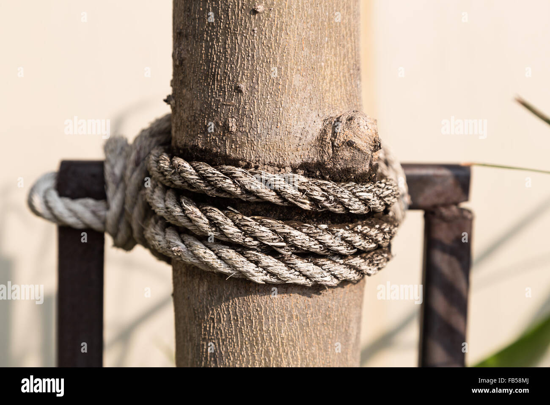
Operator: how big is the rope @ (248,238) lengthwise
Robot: 183 mm
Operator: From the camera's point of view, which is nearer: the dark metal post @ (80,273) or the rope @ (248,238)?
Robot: The rope
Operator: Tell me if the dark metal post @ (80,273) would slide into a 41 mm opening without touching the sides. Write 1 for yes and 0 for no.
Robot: 1
